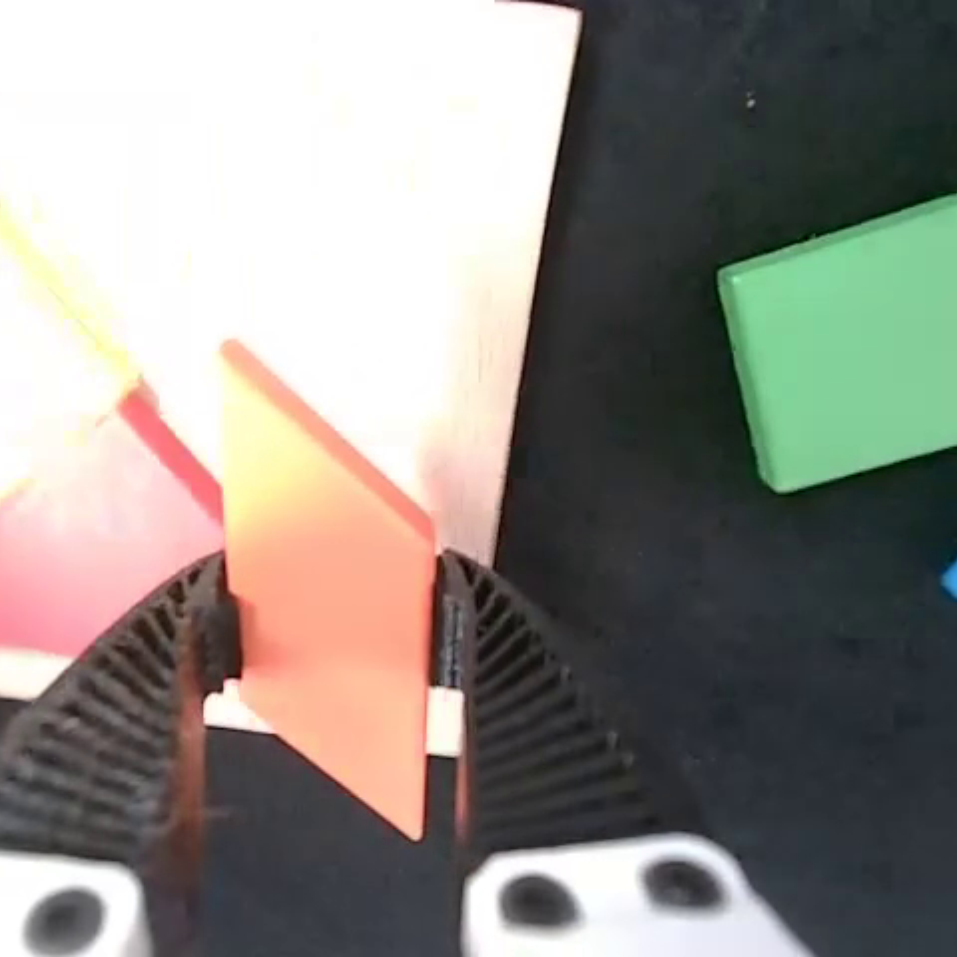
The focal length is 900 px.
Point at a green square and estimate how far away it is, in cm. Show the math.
Location: (870, 339)
Edges: (845, 227), (909, 460)
Size in the image = sqrt((909 - 845)^2 + (460 - 227)^2) = 242 px
True size ≈ 3.8 cm
Depth = focal length * true size / size in the image = 900 * 3.8 / 242 = 14.1 cm
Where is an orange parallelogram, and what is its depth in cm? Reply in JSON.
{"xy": [323, 511], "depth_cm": 12.1}
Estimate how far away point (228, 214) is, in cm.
14.2
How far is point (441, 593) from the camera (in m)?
0.123
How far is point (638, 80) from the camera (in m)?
0.133
